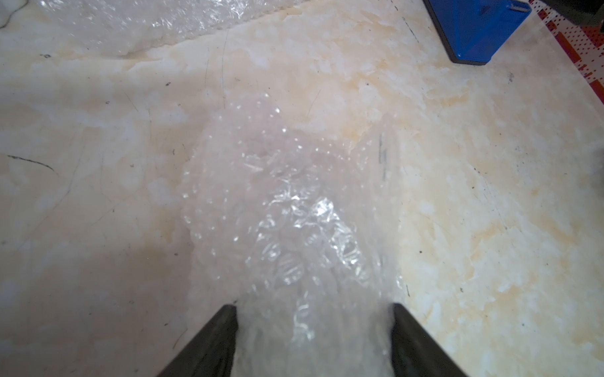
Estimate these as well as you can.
Give me the depth of the point at (54, 338). Give it in m. Answer: It's roughly 0.116 metres from the lens.
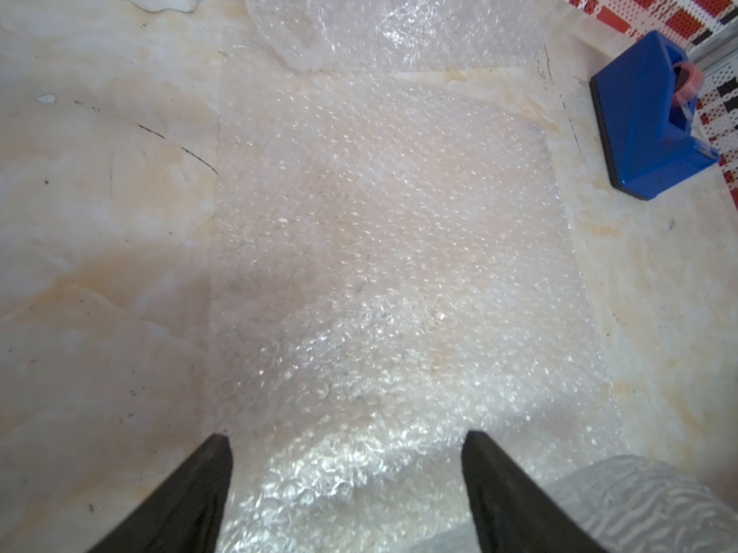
Give me the depth of the point at (163, 279). Give it in m. Answer: It's roughly 0.147 metres from the lens.
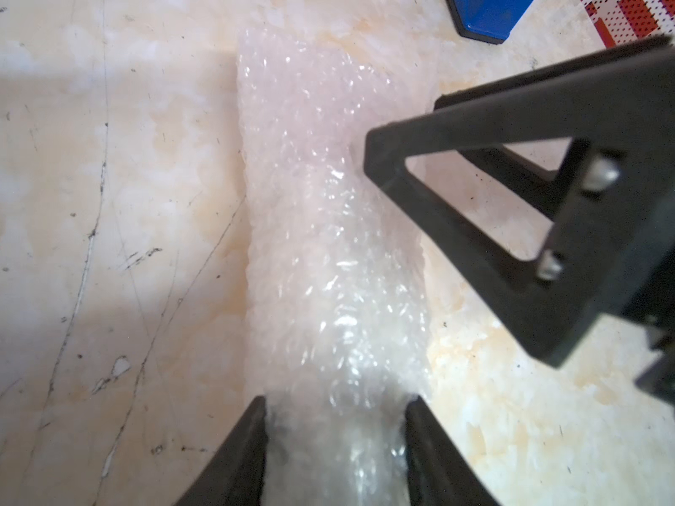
Give me the depth of the point at (49, 472). Give it in m. Answer: It's roughly 0.103 metres from the lens.
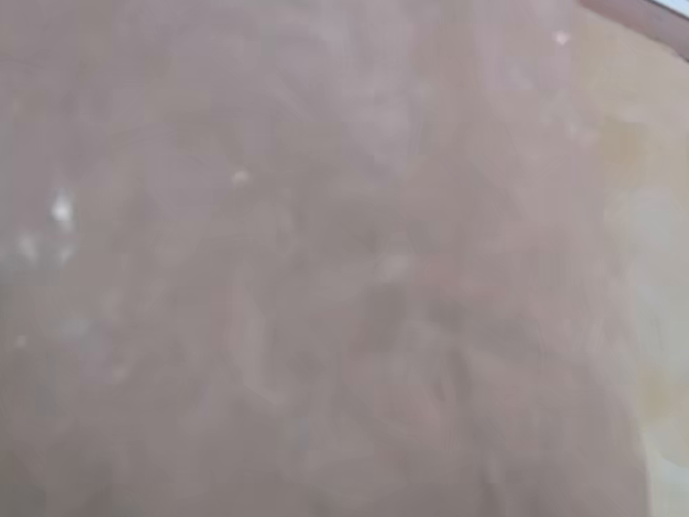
Give me the depth of the point at (678, 349). Give it in m. Answer: It's roughly 0.190 metres from the lens.
